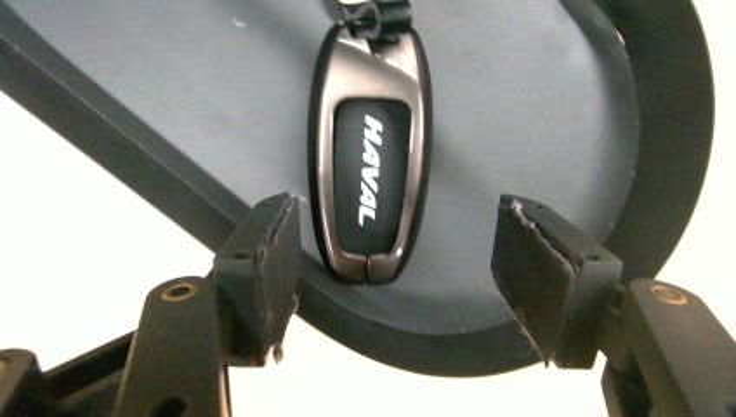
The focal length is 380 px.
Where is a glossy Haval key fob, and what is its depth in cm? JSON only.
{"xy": [372, 94], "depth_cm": 12.1}
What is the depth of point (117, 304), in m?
0.145
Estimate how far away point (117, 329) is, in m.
0.147
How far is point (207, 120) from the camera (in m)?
0.135
